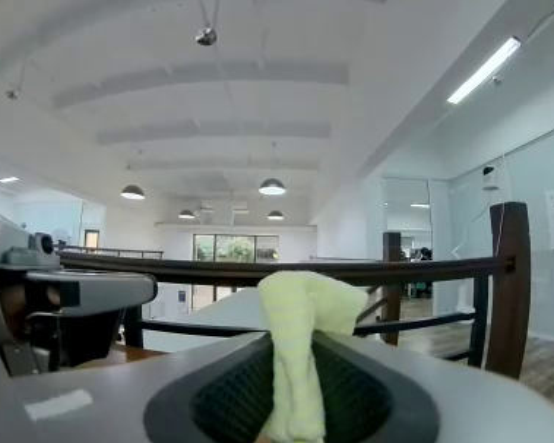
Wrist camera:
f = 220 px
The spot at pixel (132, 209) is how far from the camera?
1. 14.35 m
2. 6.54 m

2

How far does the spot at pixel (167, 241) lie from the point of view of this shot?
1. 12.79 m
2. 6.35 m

2

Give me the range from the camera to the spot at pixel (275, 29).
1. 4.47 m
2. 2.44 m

2

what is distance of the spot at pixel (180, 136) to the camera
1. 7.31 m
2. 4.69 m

2

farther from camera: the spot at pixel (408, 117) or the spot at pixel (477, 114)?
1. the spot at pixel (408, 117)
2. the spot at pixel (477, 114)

2

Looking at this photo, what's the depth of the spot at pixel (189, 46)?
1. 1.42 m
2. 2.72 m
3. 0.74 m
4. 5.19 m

2

